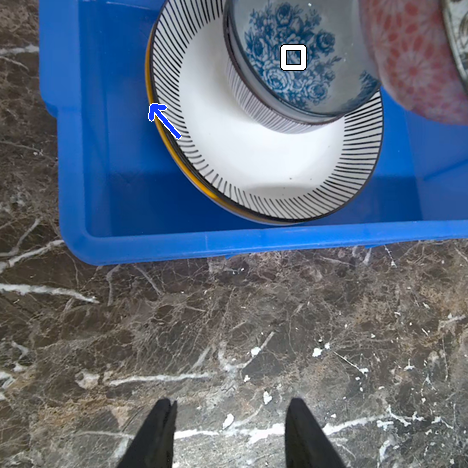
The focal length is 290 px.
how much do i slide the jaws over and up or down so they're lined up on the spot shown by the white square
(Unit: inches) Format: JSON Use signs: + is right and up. {"right_in": 2.1, "up_in": 4.5}
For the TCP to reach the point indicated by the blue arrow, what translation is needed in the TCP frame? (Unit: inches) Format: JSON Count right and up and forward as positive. {"right_in": -2.0, "up_in": 3.2, "forward_in": 6.4}
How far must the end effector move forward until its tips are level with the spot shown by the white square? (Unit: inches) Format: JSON {"estimate_in": 8.2}
